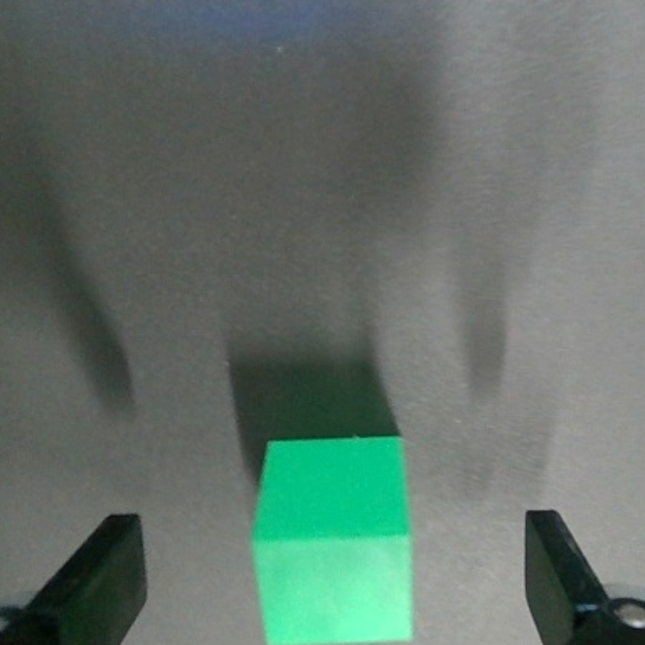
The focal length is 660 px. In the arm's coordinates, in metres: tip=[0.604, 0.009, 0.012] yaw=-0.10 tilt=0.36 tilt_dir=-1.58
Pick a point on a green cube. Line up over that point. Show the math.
Green cube: at (332, 546)
Spot straight below the gripper: (336, 555)
Error right in the picture ≈ 0.001 m
Error up in the picture ≈ 0.023 m
Picture right, in the arm's axes = (cos(yaw), sin(yaw)) = (cos(-0.10), sin(-0.10)) = (0.995, -0.100)
Picture up, in the arm's axes = (-sin(yaw), cos(yaw)) = (0.100, 0.995)
Move = error right × picture right + error up × picture up = 0.001 × (0.995, -0.100) + 0.023 × (0.100, 0.995) = (0.003, 0.023) m
New position = tip + move = (0.604, 0.009) + (0.003, 0.023) = (0.607, 0.032) m
Distance to move = √(0.003² + 0.023²) = 0.023 m
Already lined up (within 0.02 m)? 0.023 ≥ 0.02, so no
